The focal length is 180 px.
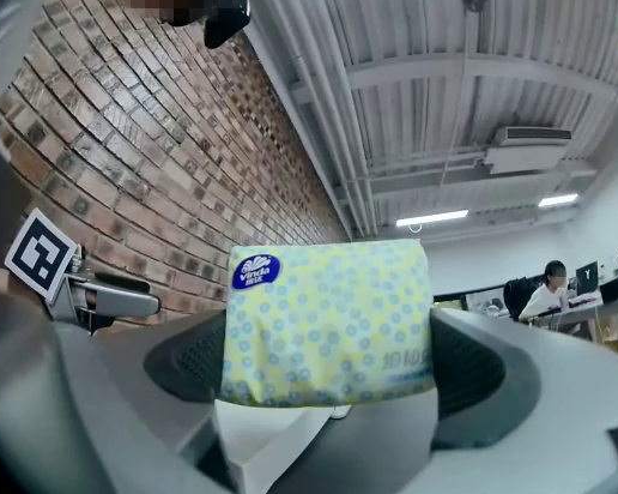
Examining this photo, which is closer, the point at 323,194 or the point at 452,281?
the point at 323,194

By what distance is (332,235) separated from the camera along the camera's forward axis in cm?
225.6

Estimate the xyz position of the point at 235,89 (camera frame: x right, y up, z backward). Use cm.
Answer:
(-40.5, 79.3, -70.2)

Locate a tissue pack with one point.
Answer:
(328, 324)

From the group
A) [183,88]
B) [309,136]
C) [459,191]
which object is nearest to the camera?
[183,88]

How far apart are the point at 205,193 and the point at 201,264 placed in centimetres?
25.6

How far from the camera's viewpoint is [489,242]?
2.757m

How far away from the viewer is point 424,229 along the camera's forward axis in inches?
127.46

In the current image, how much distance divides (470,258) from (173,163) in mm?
4537

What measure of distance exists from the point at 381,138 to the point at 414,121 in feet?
1.564

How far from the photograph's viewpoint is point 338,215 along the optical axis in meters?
2.710

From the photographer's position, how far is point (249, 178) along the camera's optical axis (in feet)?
2.799

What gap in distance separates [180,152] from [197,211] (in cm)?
21.1

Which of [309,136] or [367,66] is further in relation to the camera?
[309,136]

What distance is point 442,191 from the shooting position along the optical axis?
8.011 feet

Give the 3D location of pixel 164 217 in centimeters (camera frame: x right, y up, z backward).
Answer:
(-43.7, 7.6, -47.0)

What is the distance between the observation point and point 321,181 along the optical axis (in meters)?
2.029

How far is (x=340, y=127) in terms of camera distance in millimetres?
1450
